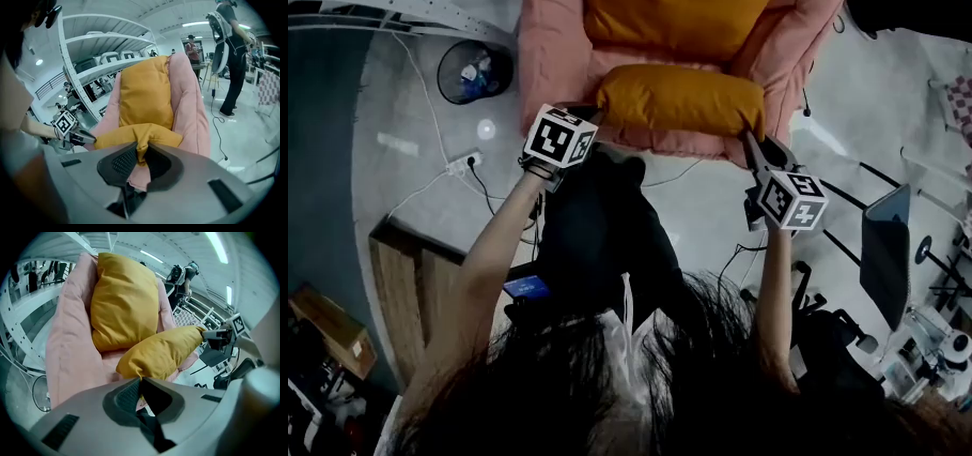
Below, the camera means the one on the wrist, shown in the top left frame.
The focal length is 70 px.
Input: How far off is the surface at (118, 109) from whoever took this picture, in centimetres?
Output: 51.6
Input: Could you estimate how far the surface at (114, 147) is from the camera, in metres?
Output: 0.083
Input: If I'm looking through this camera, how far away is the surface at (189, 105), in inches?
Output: 9.8
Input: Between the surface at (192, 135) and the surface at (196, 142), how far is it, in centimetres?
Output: 2.9
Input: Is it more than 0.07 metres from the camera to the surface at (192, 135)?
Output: Yep.
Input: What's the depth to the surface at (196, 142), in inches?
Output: 5.8
